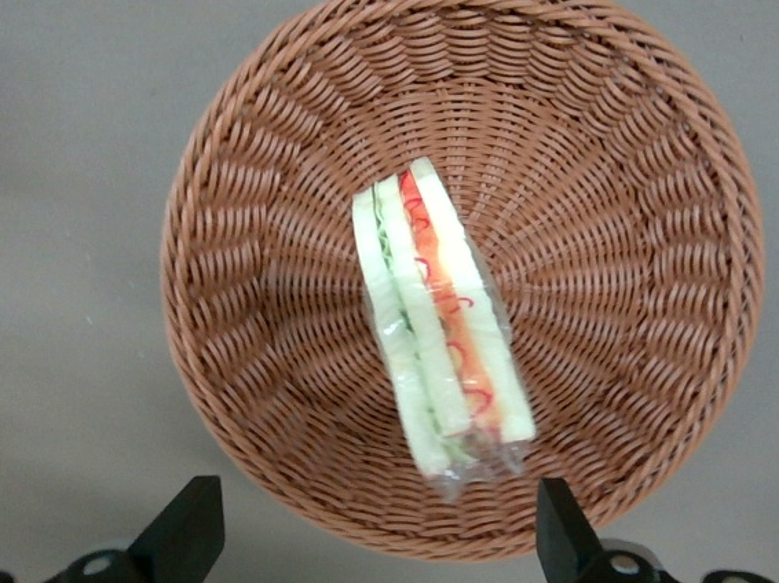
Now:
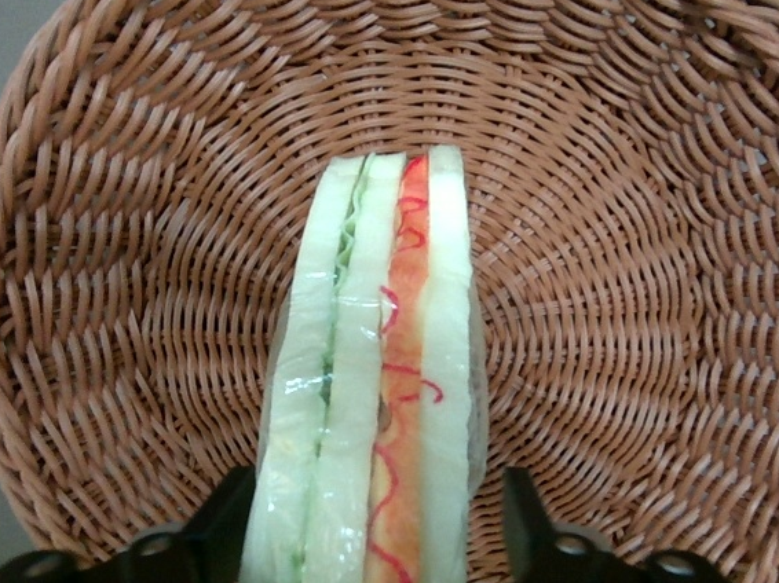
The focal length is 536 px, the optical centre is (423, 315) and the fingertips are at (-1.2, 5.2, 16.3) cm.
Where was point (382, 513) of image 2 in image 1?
[464, 372]
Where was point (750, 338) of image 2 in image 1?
[681, 264]
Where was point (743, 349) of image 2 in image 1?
[677, 274]
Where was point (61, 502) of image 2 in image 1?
[279, 469]
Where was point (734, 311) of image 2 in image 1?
[670, 247]
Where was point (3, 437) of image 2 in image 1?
[232, 440]
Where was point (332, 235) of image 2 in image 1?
[374, 242]
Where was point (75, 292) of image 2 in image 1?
[234, 342]
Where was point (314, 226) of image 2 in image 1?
[360, 240]
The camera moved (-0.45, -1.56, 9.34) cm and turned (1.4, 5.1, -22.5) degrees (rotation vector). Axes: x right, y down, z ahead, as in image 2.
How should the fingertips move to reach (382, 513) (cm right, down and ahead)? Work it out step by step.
Same point in image 1: (464, 372)
Lens distortion: small
With the camera's turn undone = (464, 372) rotated by (-1.4, -5.1, 22.5) degrees = (390, 387)
Shift in y = 387 - 513 = -126 px
Pixels from centre = 387 - 315 = 72 px
Depth = (focal length * move down - pixels from centre * move ahead) / shift = (536 * (-1.56) - 72 * 9.34) / (-126) = (-836.16 - 672.48) / (-126) = -1508.64 / (-126) = 12.0 cm
Right of the camera = (x - centre x) * depth / focal length = (382 - 423) * 12.0 / 536 = -0.9 cm
Down from the camera = (y - centre y) * depth / focal length = (513 - 315) * 12.0 / 536 = 4.4 cm
From the fingertips = (right, down, depth) - fingertips = (-0.9, 4.4, 12.0) - (-1.2, 5.2, 16.3) = (0.3, -0.8, -4.3) cm
Between the fingers? maybe
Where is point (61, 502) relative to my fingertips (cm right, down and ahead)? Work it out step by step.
Same point in image 1: (279, 469)
Lens distortion: small
With the camera's turn undone = (279, 469) rotated by (-1.4, -5.1, 22.5) degrees = (173, 409)
Shift in x = 173 - 61 = 112 px
Pixels from centre = 173 - 423 = -250 px
Depth = (focal length * move right - pixels from centre * move ahead) / shift = (536 * (-0.45) - (-250) * 9.34) / 112 = (-241.2 - (-2335)) / 112 = 2093.8 / 112 = 18.7 cm
Right of the camera ~ -12.7 cm
Down from the camera ~ 6.7 cm
From the fingertips = (right, down, depth) - fingertips = (-12.7, 6.7, 18.7) - (-1.2, 5.2, 16.3) = (-11.5, 1.5, 2.4) cm
Between the fingers? no
